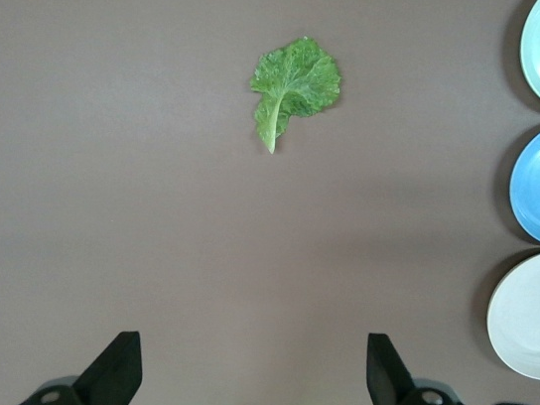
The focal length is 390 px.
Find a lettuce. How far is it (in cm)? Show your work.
Location: (296, 78)
Endpoints: (254, 114), (327, 54)
Apparent span = √((327 - 254)² + (114 - 54)²) = 94 px
Physical span ≈ 13.7 cm
Distance = focal length · physical span / apparent span = 390 · 13.7 / 94 = 56.8 cm
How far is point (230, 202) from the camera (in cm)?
62.0
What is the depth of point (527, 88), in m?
0.572
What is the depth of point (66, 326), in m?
0.672
